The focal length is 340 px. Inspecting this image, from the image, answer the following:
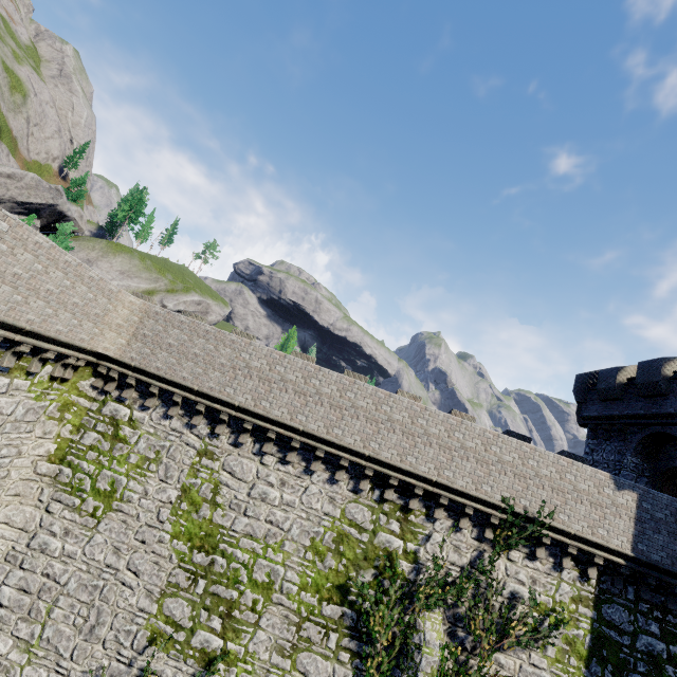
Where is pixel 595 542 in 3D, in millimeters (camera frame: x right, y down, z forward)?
(9449, 7501, 12469)

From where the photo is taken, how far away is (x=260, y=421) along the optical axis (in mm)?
13203

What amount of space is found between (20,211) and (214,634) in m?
52.3

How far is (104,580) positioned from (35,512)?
3.59 meters

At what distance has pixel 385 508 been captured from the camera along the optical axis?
13.0 m

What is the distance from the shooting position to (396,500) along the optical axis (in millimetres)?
13039

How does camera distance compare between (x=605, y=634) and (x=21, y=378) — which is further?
(x=605, y=634)

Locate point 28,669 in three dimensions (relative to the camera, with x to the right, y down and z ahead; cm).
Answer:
(-1033, 1099, 1126)

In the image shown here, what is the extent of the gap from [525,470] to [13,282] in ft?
58.3

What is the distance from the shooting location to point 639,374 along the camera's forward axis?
17281mm

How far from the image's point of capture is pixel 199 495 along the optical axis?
42.0ft

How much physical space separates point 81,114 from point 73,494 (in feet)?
309

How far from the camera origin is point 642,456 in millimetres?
17172

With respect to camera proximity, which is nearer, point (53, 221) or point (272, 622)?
point (272, 622)

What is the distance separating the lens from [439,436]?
43.4 feet

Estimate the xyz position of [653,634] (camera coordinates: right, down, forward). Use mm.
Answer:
(11425, 10734, 12289)

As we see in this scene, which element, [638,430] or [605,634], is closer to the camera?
[605,634]

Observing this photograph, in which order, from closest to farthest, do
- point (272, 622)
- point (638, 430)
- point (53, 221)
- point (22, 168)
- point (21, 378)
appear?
point (21, 378) → point (272, 622) → point (638, 430) → point (53, 221) → point (22, 168)

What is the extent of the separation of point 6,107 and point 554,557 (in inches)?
3521

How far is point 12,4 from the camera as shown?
71000 millimetres

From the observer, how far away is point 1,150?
52812 millimetres

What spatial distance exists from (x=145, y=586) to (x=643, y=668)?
17.9 meters

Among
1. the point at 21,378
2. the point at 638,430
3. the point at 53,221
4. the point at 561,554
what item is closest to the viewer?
the point at 21,378
